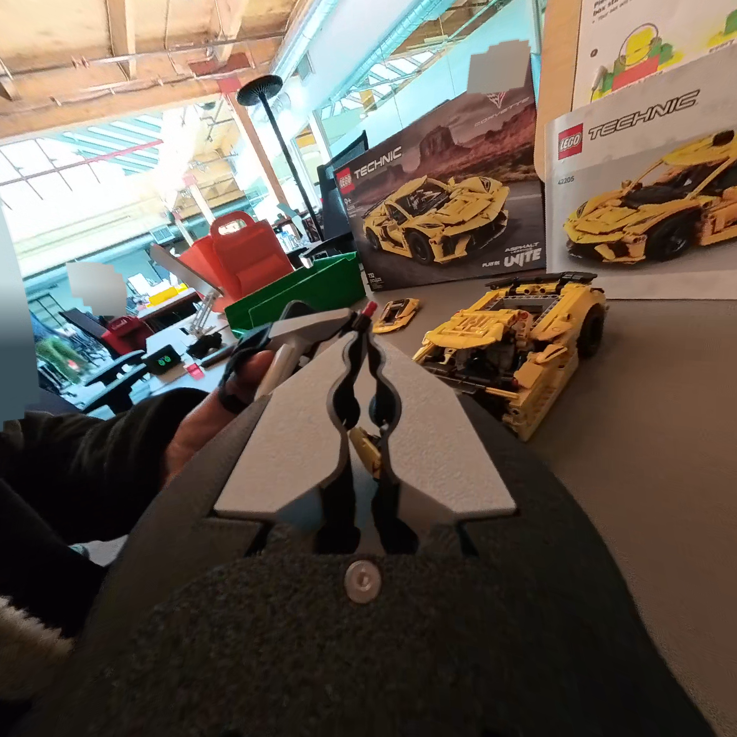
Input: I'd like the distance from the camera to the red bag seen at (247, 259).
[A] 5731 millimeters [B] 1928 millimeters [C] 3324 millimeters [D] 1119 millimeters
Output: D
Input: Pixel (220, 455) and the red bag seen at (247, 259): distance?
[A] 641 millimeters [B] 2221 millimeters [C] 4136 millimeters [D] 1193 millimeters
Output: D
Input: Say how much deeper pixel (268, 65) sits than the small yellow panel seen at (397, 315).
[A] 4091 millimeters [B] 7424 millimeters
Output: A
